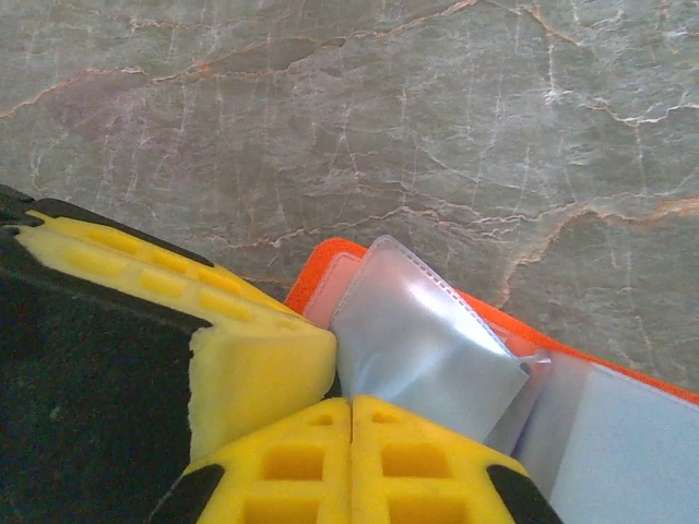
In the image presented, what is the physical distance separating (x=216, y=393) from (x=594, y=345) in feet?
0.342

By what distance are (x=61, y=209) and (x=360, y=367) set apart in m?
0.078

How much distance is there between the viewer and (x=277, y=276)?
0.514 feet

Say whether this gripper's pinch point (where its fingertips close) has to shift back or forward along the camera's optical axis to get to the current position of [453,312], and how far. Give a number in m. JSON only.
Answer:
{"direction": "forward", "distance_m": 0.019}

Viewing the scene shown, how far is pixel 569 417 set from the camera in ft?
0.340

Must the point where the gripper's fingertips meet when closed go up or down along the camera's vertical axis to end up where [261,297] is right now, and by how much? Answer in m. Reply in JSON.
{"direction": "up", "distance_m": 0.026}

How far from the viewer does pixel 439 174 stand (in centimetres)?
14.7

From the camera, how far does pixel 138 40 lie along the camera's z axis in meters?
0.214

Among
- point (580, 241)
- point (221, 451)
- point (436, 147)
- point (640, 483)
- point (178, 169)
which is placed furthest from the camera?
point (178, 169)

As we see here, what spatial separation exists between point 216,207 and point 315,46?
0.259 ft

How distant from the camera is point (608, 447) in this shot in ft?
0.327

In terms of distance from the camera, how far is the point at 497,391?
108 millimetres

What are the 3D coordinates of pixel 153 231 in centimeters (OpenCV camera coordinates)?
(-8.5, -1.1, 18.0)

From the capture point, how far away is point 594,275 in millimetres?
124

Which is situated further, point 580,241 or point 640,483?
point 580,241

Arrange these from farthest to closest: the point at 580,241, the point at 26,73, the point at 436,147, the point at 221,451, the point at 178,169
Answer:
the point at 26,73 → the point at 178,169 → the point at 436,147 → the point at 580,241 → the point at 221,451

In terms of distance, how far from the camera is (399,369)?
10.9 cm

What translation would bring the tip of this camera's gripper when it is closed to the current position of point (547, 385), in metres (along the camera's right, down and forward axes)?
(0.050, -0.002, 0.017)

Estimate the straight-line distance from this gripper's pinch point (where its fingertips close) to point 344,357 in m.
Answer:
0.018

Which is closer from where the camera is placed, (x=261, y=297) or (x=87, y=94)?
(x=261, y=297)

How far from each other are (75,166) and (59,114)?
0.038 meters

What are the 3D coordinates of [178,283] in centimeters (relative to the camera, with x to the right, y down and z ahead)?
(-3.4, 0.5, 8.2)

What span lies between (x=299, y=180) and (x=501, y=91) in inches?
3.12

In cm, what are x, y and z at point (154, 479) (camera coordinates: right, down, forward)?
(-3.1, 3.5, 6.6)

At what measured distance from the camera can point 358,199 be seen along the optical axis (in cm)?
15.4

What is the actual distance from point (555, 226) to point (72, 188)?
21.1 cm

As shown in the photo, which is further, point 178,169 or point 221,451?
point 178,169
